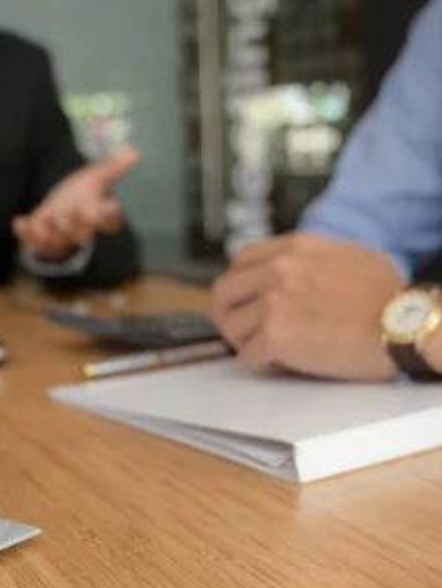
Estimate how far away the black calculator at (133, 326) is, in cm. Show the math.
Opposite edges: (51, 321), (215, 326)
Physical size ≈ 14.5 cm
Apparent size = √((215 - 51)² + (326 - 321)²) = 164 px
Focal length ≈ 970 px
Distance from the camera = focal length · physical size / apparent size = 970 · 14.5 / 164 = 85.8 cm
